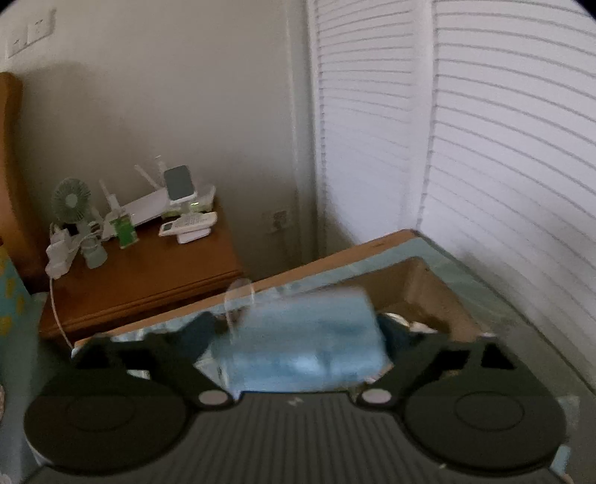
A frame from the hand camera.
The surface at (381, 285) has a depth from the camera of 29 centimeters.
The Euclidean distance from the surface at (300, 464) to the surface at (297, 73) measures 86 centimeters.
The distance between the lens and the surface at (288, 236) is 102 centimeters.
